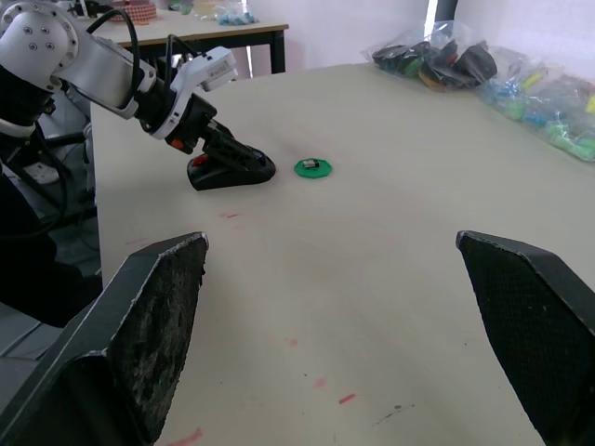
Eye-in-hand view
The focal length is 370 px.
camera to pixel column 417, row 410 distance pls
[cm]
21.6 centimeters

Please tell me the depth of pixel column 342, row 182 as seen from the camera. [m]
0.438 meters

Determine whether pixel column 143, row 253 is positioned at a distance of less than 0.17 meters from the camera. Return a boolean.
true

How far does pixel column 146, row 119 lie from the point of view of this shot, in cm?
37.5 centimeters

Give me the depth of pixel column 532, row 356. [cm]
7.1 centimeters

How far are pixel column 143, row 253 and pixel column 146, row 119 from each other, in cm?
34.6 centimeters

